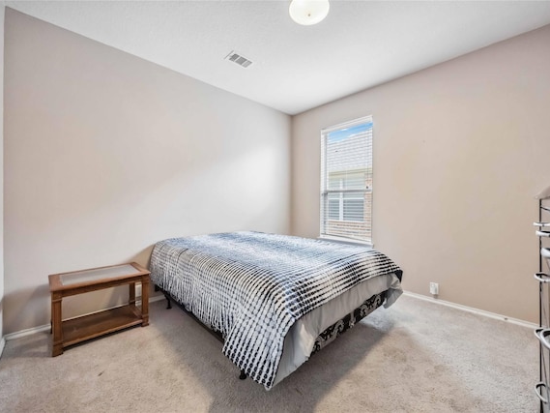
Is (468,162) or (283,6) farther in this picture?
(468,162)

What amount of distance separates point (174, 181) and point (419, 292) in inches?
125

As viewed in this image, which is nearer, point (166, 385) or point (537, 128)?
point (166, 385)

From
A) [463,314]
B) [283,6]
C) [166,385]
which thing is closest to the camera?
[166,385]

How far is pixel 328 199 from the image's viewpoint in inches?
151

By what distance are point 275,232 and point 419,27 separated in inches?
123

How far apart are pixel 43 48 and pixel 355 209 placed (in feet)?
12.1

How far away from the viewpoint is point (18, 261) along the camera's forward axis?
2.03 m

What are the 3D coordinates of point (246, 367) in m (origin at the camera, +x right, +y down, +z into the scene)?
(-0.16, 0.89, 1.35)

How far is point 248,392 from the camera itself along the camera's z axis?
141 cm

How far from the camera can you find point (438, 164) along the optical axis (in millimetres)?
2625

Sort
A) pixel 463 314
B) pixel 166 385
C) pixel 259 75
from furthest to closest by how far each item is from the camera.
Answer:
1. pixel 259 75
2. pixel 463 314
3. pixel 166 385

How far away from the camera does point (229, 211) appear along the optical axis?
350 cm

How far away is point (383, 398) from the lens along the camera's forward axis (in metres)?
1.36

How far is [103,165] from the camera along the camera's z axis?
2.43 metres

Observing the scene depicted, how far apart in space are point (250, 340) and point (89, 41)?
9.88 ft

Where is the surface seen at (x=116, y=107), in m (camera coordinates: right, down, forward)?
(-1.61, -1.00, 2.50)

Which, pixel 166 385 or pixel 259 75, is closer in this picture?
pixel 166 385

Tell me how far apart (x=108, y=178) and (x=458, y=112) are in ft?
12.0

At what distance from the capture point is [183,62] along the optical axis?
2.70 m

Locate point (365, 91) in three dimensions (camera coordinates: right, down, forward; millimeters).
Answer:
(1235, -1556, 3240)

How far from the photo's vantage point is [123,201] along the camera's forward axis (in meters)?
2.55

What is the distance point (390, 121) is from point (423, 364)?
8.46 ft
